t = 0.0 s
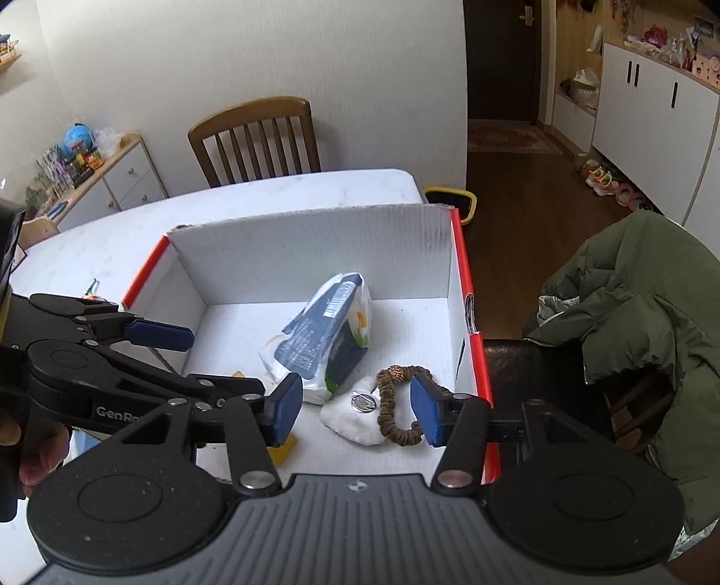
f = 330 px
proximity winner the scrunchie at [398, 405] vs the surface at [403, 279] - The scrunchie at [398, 405].
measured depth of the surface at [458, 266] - 22.4 cm.
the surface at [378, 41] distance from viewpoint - 86.3 cm.
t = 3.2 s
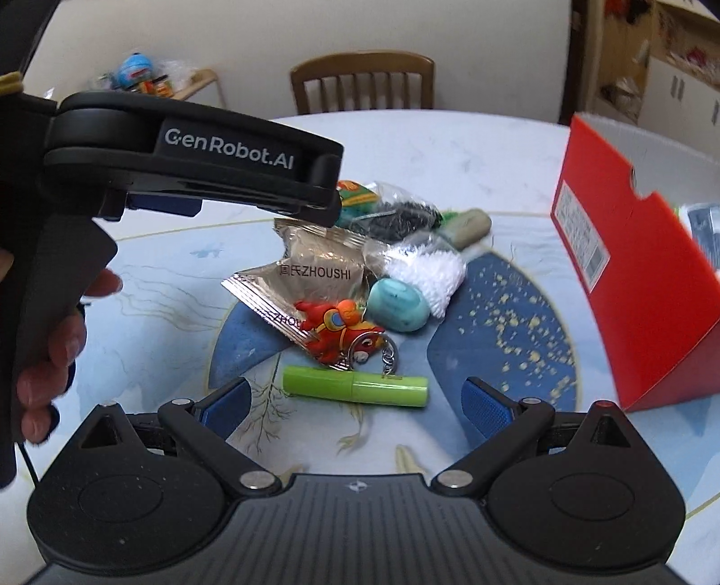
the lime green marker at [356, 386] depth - 17.7 cm.
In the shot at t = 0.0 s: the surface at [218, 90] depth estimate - 96.7 cm.
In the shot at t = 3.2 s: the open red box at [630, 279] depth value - 15.7 cm.
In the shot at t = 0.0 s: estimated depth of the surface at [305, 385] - 23.1 cm.
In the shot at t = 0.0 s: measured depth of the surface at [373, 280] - 31.8 cm.
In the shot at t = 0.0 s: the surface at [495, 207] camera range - 163.7 cm.
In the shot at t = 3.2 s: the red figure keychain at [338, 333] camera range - 19.4 cm.
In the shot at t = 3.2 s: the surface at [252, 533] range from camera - 4.1 cm.
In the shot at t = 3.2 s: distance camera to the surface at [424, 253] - 22.6 cm.
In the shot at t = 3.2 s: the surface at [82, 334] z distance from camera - 9.6 cm.
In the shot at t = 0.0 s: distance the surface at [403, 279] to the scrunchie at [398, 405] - 11.8 cm.
